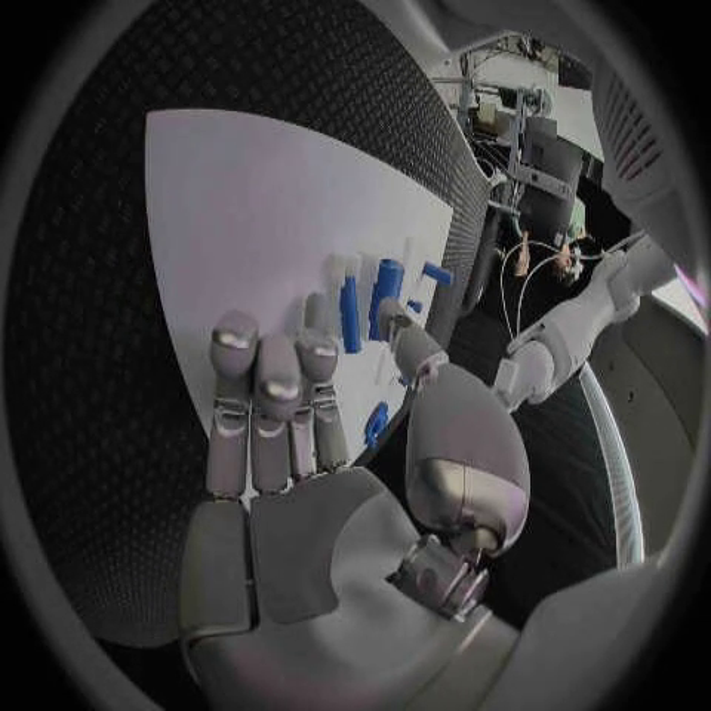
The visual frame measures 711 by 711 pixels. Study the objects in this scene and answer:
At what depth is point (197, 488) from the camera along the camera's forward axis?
0.398 ft

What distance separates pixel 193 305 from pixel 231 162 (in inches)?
2.38

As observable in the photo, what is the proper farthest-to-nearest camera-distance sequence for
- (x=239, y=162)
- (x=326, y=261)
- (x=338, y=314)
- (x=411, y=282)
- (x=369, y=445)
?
(x=369, y=445)
(x=411, y=282)
(x=338, y=314)
(x=326, y=261)
(x=239, y=162)

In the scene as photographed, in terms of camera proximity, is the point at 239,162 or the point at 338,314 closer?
the point at 239,162

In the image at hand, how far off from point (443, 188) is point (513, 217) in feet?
3.50

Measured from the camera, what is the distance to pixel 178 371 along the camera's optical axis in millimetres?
88

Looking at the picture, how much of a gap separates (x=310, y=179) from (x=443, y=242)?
10.98 inches

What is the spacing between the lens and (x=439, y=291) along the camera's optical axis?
0.39m

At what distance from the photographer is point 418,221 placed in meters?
0.21

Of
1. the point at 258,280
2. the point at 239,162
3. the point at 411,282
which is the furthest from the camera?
the point at 411,282

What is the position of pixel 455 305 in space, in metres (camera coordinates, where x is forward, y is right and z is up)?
(0.583, 0.338, 0.126)

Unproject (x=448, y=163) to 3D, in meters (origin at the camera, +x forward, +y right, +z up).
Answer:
(0.225, 0.146, 0.230)

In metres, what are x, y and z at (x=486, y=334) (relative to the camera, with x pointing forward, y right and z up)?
(1.810, 1.435, 0.173)

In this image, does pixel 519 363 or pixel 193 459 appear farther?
pixel 519 363

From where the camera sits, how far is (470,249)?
1.618 feet

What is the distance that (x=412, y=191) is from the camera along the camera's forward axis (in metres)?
0.18

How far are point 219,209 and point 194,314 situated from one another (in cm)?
4.5

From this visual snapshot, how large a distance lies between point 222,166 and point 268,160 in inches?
0.99

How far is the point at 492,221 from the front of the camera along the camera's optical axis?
101.3cm

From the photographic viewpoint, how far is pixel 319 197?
0.11 metres

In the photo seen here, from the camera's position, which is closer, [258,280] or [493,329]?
[258,280]

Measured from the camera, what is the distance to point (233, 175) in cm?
7.1

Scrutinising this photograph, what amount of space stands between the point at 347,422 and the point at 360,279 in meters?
0.17
